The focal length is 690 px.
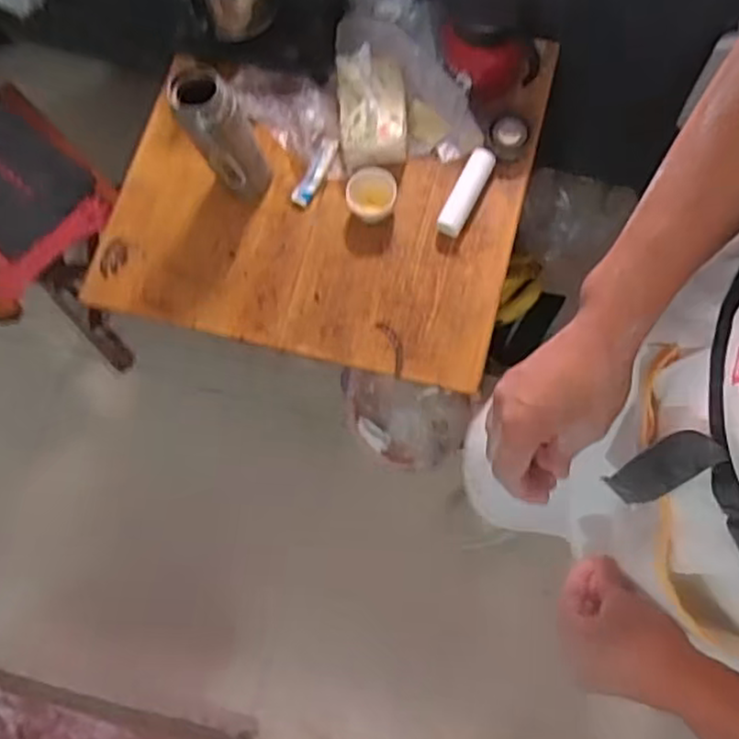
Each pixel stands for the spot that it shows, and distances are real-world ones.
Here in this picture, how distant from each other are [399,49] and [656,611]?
2.988 ft

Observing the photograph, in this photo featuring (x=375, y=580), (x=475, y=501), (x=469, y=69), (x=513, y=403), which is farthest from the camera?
(x=375, y=580)

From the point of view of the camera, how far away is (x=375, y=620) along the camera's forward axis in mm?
1453

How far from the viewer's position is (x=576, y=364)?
1.492ft

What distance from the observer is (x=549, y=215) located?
1595 millimetres

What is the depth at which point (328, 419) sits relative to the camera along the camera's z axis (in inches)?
58.92

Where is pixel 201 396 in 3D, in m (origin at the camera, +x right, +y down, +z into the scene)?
(-0.349, 0.053, 1.560)

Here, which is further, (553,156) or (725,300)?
(553,156)

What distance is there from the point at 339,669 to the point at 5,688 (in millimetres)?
607

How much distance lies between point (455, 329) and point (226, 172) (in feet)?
1.299

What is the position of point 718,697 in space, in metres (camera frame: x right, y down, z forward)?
(0.230, 0.216, 0.441)

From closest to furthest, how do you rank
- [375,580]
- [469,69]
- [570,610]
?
1. [570,610]
2. [469,69]
3. [375,580]

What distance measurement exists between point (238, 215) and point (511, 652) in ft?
3.274

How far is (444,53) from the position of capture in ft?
3.351

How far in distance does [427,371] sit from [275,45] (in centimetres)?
57.6

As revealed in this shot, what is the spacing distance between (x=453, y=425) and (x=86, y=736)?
2.860 ft

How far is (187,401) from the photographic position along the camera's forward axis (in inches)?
61.53

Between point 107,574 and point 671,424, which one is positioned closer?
point 671,424

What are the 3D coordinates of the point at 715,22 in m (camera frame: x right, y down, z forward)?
(0.559, -0.562, 1.018)

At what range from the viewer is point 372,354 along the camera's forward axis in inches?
40.36

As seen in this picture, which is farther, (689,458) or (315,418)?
(315,418)

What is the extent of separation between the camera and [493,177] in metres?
1.059

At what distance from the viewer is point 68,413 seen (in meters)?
1.583
